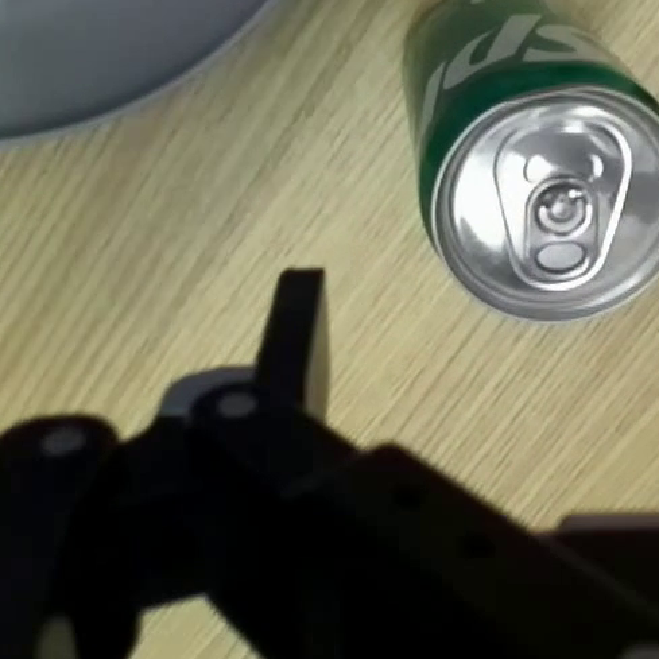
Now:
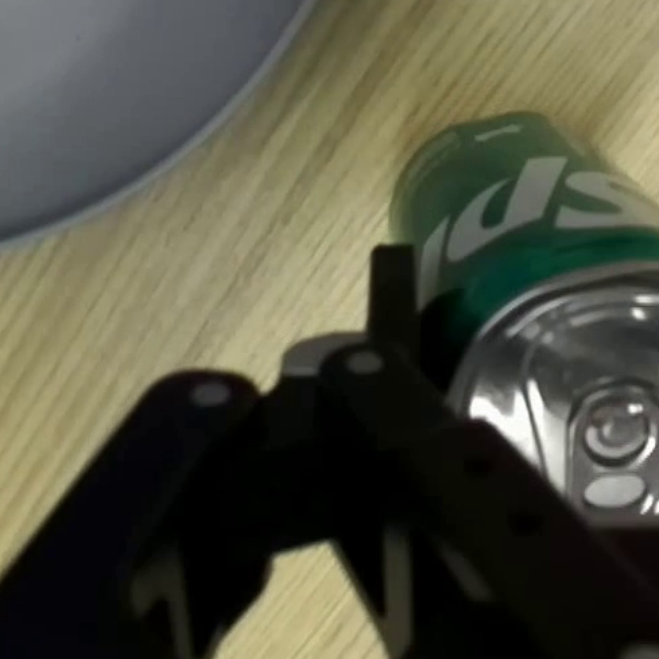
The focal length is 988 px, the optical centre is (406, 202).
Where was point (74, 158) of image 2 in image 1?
[126, 55]
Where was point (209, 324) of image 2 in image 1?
[242, 203]
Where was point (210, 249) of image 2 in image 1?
[243, 137]
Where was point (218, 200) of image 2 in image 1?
[251, 93]
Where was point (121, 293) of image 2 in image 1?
[166, 174]
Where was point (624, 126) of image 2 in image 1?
[609, 28]
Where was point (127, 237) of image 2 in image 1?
[171, 126]
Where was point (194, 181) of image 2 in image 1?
[230, 76]
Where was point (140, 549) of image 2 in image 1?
on the gripper
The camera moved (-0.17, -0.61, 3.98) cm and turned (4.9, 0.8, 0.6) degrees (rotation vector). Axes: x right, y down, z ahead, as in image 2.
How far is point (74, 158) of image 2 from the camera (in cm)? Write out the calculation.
Match in image 1: (126, 55)
Lens distortion: small
Corrected for the turn = (126, 55) rotated by (-4.9, -0.8, -0.6) degrees = (113, 143)
Shift in x = 113 - 74 = 39 px
Pixels from centre = 113 - 406 = -293 px
Depth = (focal length * move right - pixels from centre * move ahead) / shift = (988 * (-0.17) - (-293) * 3.98) / 39 = (-167.96 - (-1166.14)) / 39 = 998.18 / 39 = 25.6 cm
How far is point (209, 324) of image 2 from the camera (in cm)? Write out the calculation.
Match in image 1: (242, 203)
Lens distortion: small
Corrected for the turn = (242, 203) rotated by (-4.9, -0.8, -0.6) degrees = (228, 290)
Shift in y = 290 - 324 = -34 px
Pixels from centre = 290 - 202 = 88 px
Depth = (focal length * move down - pixels from centre * move ahead) / shift = (988 * (-0.61) - 88 * 3.98) / (-34) = (-602.68 - 350.24) / (-34) = -952.92 / (-34) = 28.0 cm
